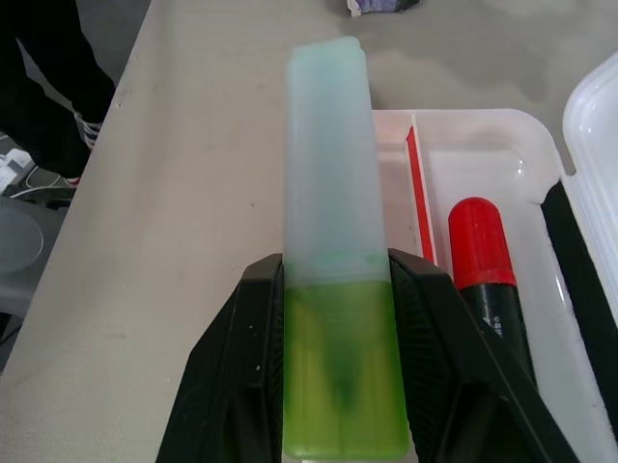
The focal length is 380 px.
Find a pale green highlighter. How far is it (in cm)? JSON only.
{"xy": [344, 404], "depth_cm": 7.8}
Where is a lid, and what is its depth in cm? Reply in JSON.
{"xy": [591, 113], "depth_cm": 11.9}
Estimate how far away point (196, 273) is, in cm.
13.2
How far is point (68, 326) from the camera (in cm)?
12.7
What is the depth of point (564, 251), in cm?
12.0
